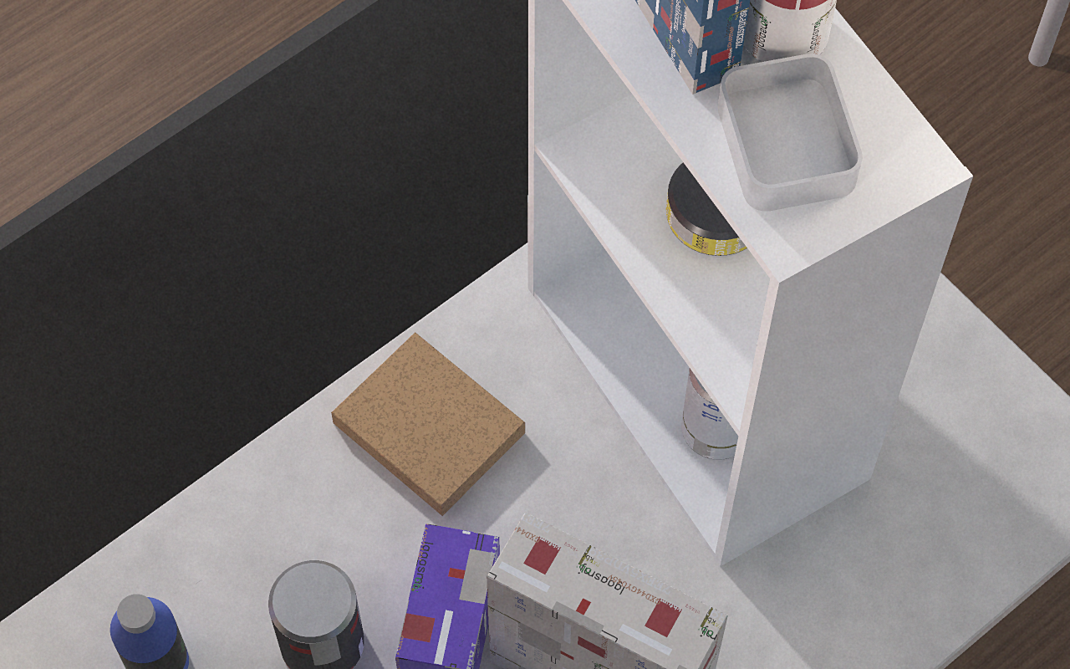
The box at 428,423 is how far from the camera?
Answer: 2.05 meters
the point at 333,324 further than 5.3 meters from cam
(Y/N)
Answer: N
Could you tell me how far apart the point at 518,237 and the can at 316,617 really are?
Answer: 0.98 meters
Camera-to-can at 316,617 range?
Answer: 1.88 meters
Determine whether the point at 518,237 is located at a distance greater than 4 meters from the camera. (Y/N)
Answer: N
If I'm looking through this camera, how far away is the bottle at 147,635?
Answer: 1.87 meters
